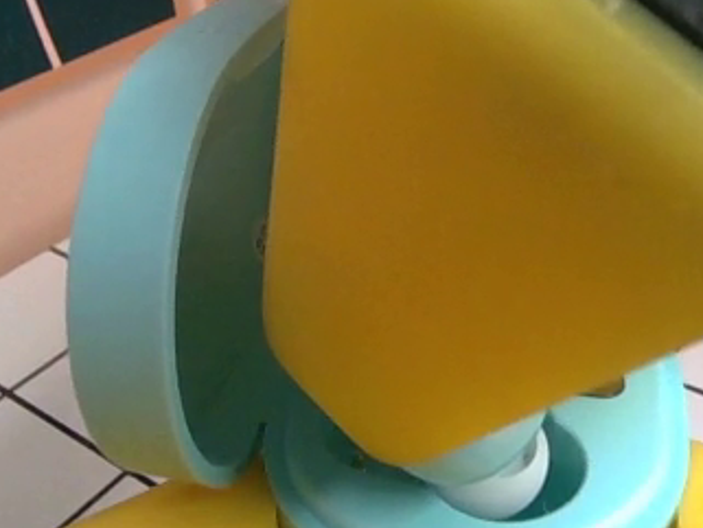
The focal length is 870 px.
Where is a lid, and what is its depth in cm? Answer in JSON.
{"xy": [141, 211], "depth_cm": 5.9}
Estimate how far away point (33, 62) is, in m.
0.563
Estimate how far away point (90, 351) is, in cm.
6.1
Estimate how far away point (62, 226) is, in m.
0.615
